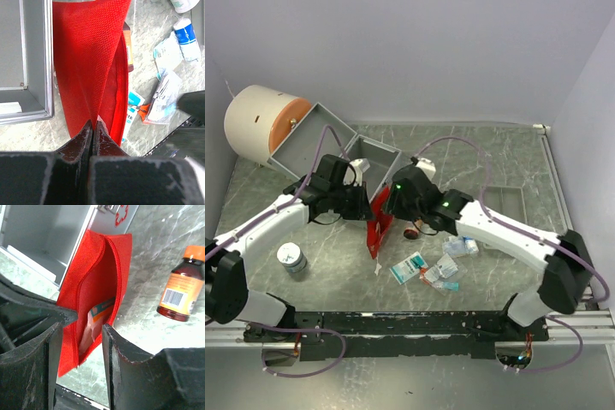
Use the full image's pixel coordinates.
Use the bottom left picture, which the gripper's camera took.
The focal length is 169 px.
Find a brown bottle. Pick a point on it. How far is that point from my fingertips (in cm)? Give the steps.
Where the fingertips would meet: at (85, 325), depth ≈ 14.9 cm
Brown bottle: at (181, 288), depth ≈ 21.8 cm
Forward = object depth - fingertip depth = 21.8 - 14.9 = 6.9 cm
Right of the fingertips ≈ 12.5 cm
Down from the fingertips ≈ -4.0 cm
Distance = √(forward² + right² + down²) = √(6.9² + 12.5² + (-4.0)²) = 14.8 cm
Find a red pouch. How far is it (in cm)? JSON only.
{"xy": [96, 265], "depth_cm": 17.1}
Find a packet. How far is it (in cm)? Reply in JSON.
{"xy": [99, 312], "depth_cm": 22.9}
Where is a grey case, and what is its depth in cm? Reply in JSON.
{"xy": [44, 235], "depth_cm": 34.8}
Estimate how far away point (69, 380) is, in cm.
39.9
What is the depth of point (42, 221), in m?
0.323
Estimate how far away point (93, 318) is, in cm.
22.3
